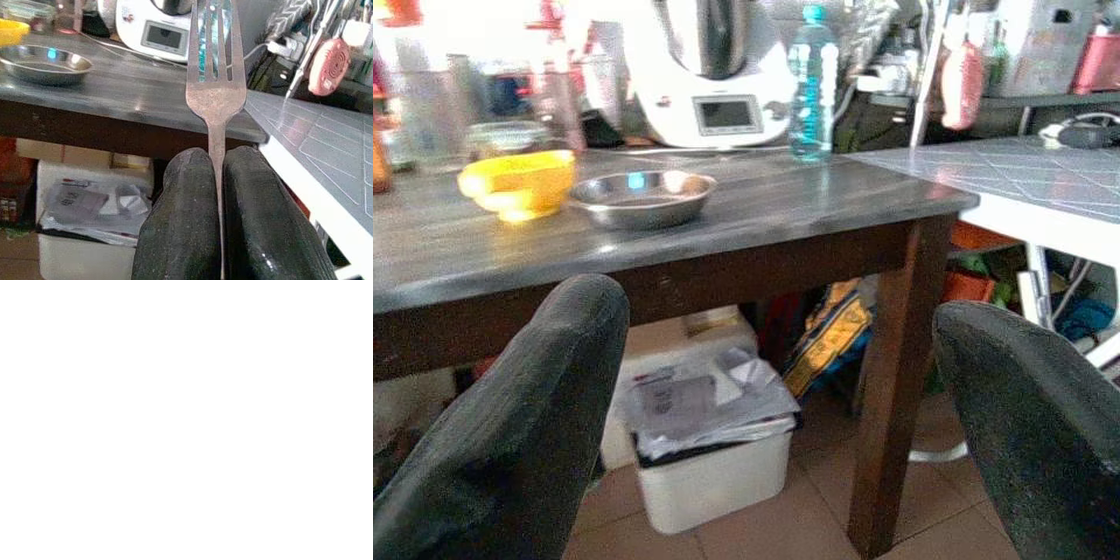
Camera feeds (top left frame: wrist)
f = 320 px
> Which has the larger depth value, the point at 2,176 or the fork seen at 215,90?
the point at 2,176
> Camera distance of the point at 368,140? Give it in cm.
71.3 cm
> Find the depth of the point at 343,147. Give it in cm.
61.3 cm
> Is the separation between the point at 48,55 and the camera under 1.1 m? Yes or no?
yes
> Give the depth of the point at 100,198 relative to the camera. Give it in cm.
98.8 cm
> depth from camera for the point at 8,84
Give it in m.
0.476 m
